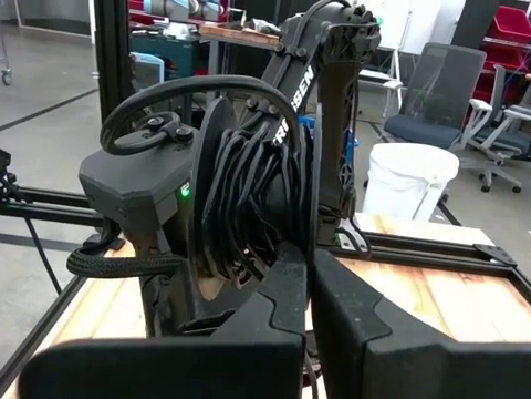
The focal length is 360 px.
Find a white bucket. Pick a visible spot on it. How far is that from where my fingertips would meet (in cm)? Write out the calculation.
Where the fingertips would meet: pixel (308, 262), depth ≈ 10.9 cm
White bucket: pixel (413, 171), depth ≈ 167.2 cm
Ahead = object depth - fingertip depth = 167.2 - 10.9 = 156.3 cm
Right of the fingertips ≈ 64.2 cm
Down from the fingertips ≈ -15.8 cm
Distance = √(ahead² + right² + down²) = √(156.3² + 64.2² + (-15.8)²) = 169.7 cm
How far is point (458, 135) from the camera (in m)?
2.556
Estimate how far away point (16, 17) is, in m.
5.429
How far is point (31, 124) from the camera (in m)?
2.927
